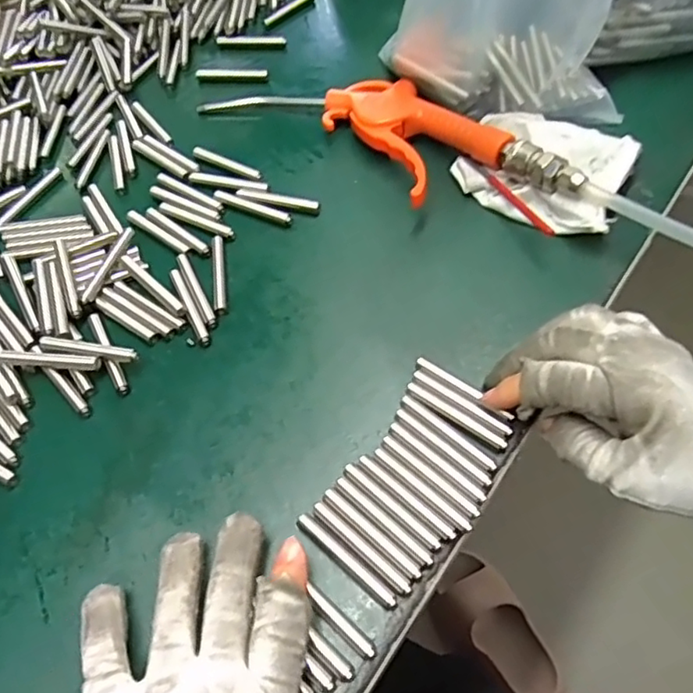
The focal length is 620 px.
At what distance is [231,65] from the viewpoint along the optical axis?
501 millimetres

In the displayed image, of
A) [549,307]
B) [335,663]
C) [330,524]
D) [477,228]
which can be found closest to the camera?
[335,663]

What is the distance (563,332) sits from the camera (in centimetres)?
29.2

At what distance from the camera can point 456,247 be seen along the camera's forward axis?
385mm

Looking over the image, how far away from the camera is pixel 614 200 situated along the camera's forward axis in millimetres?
357

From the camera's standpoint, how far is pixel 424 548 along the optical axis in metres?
0.281

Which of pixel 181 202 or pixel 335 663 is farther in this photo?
pixel 181 202

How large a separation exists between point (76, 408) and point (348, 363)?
151 mm

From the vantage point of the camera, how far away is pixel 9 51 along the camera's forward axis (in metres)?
0.494

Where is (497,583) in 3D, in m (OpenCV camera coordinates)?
(0.225, 0.352, 0.915)

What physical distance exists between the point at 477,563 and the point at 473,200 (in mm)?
683

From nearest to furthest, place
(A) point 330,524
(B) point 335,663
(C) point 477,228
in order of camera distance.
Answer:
(B) point 335,663
(A) point 330,524
(C) point 477,228

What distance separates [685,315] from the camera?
1218 mm

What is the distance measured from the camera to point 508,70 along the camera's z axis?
0.428 meters

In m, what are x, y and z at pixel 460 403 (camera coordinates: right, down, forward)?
(0.059, 0.029, 0.319)

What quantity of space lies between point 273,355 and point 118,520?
0.387 ft

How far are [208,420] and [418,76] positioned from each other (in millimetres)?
279

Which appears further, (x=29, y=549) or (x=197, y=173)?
(x=197, y=173)

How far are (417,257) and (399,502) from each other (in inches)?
6.28

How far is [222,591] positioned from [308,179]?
0.900 ft

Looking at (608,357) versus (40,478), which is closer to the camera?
(608,357)

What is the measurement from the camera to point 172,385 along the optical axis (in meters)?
0.347

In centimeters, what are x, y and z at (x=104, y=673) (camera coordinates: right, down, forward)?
(-9.8, 13.3, 25.0)
